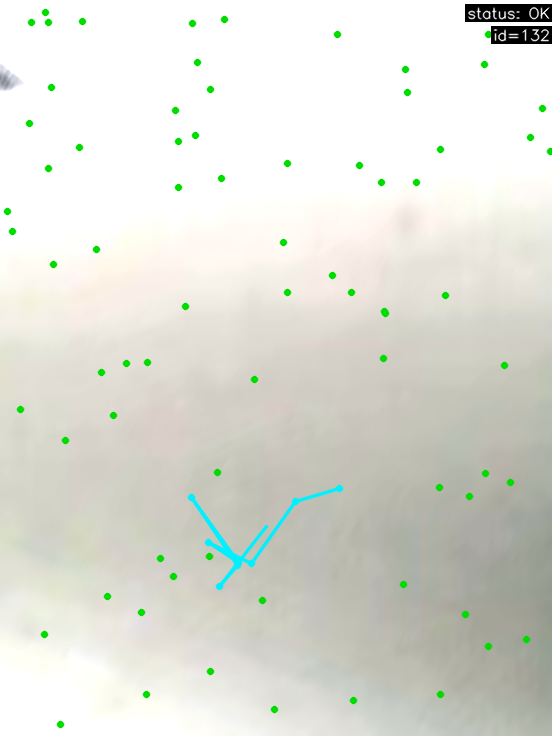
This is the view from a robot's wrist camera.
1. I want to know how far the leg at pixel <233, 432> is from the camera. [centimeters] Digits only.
4.4
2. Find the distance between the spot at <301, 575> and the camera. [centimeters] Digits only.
4.4
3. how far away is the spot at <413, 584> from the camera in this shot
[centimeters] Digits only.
4.2
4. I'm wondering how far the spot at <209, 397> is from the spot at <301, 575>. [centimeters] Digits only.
1.1
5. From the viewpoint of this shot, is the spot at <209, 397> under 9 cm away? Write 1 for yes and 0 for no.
1
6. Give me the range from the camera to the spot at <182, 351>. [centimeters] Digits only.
4.6
